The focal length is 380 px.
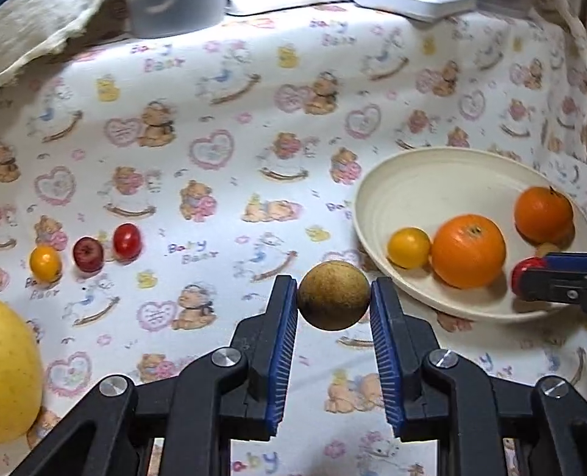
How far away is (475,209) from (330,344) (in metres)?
0.174

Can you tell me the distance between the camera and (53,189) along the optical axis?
0.252 meters

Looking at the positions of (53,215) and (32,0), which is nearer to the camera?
(32,0)

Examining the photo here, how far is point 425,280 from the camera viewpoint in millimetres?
238

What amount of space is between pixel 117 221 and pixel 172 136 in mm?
85

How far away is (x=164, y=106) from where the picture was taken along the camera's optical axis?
0.244 meters

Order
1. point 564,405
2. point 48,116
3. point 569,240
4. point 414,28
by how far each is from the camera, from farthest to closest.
point 414,28, point 569,240, point 48,116, point 564,405

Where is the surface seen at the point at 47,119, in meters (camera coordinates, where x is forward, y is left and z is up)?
(0.215, 0.177, 0.077)

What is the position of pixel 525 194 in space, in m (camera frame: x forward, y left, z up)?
(0.253, -0.181, 0.030)

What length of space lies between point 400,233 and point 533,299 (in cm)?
9.8

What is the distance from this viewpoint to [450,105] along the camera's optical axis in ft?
1.097

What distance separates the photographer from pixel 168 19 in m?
0.223

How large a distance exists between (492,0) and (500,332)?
352 mm

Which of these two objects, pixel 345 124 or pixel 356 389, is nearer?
pixel 356 389

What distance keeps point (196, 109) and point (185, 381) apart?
8.78 inches

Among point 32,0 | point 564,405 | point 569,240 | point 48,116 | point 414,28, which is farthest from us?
point 414,28

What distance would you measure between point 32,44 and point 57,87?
43mm

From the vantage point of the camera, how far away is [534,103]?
0.342m

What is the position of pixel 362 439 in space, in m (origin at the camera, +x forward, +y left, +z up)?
(0.170, -0.033, -0.104)

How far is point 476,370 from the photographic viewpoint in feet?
0.243

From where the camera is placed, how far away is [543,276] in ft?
0.568

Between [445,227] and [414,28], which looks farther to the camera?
[414,28]

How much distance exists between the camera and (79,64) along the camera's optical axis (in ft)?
0.682
